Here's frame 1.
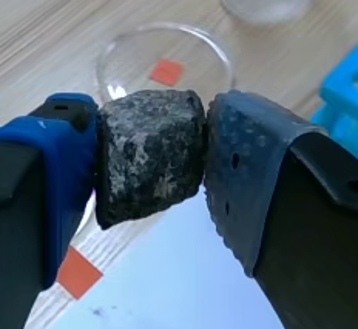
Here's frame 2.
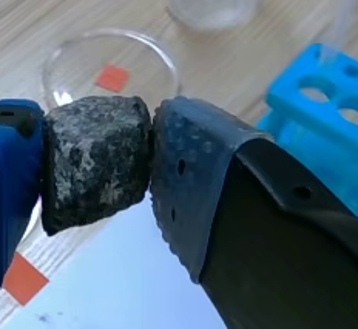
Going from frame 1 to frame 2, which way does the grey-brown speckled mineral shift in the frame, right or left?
left
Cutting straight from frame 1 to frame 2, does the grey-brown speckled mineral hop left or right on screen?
left
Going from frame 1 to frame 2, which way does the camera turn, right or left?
right
